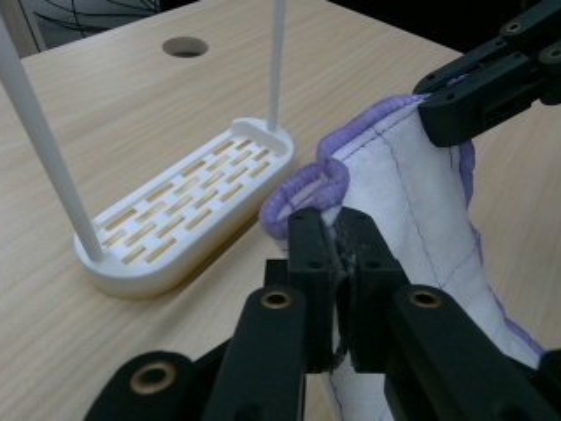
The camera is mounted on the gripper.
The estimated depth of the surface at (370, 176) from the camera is 13.3 centimetres.
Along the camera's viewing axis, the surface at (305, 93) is 38.2 centimetres out.
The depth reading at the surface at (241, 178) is 27.6 centimetres.
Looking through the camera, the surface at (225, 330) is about 21.3 centimetres away.
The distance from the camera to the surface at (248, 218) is 26.1 centimetres.
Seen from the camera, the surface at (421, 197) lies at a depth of 15.0 centimetres.
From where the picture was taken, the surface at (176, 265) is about 21.7 centimetres away.
